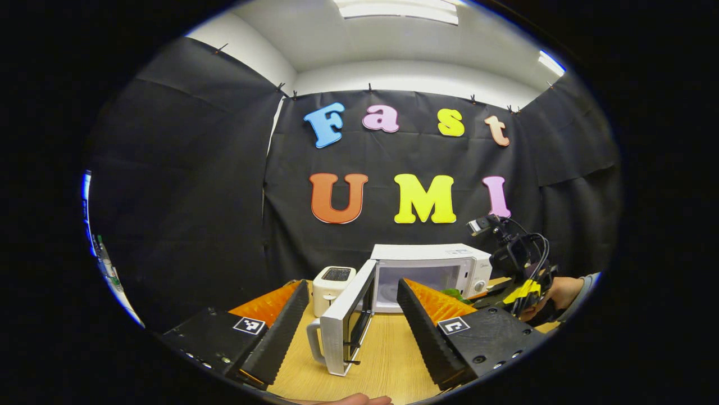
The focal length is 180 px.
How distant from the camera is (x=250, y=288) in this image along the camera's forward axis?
0.778 m

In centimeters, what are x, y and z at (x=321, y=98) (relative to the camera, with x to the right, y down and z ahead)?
(-26.7, -87.1, 107.5)

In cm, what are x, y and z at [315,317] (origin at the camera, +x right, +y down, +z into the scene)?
(-14.2, 42.1, 47.2)

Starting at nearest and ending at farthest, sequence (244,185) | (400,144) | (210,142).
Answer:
(210,142)
(244,185)
(400,144)

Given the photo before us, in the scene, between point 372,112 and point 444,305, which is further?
point 372,112

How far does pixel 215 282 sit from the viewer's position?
0.601 meters

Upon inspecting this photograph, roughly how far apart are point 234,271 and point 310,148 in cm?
92.2

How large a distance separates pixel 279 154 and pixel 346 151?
1.372 feet

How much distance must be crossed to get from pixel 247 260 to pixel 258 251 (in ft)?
0.311

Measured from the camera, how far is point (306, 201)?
97.1 centimetres

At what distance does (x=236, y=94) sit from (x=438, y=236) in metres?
1.504

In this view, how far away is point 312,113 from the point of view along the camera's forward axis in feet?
3.469

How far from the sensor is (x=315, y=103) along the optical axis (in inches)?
42.17

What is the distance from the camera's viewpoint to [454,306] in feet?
0.279

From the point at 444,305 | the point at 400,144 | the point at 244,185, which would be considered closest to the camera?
the point at 444,305

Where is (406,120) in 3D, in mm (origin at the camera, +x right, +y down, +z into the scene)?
(311, -611, 1008)

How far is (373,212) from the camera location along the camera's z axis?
95.6 cm

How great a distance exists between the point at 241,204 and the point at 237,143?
38.4 cm

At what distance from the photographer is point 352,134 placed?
1.029 meters

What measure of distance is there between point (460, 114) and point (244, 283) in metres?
1.823

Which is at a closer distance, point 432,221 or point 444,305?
point 444,305

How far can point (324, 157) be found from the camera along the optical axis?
1.017 meters

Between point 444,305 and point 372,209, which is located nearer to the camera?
point 444,305
